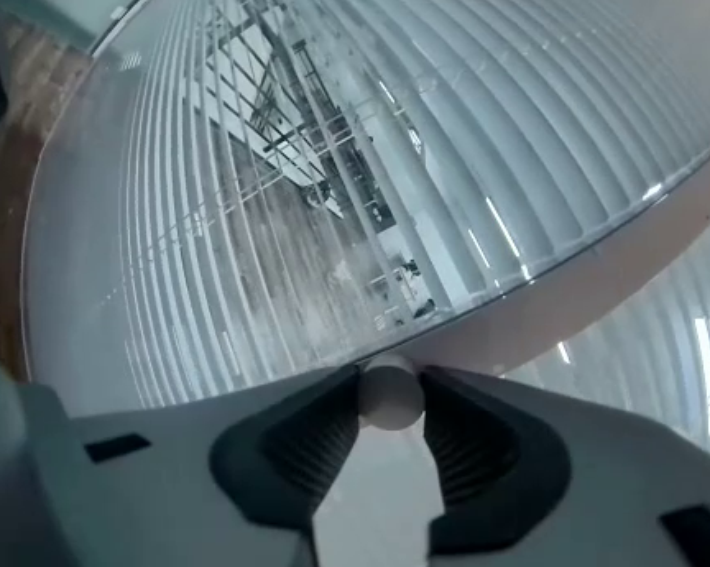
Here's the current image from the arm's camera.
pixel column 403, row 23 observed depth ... 153 mm
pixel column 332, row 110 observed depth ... 175 mm
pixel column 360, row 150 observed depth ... 164 mm
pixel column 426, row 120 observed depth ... 148 mm
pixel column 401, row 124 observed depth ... 154 mm
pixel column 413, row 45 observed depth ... 151 mm
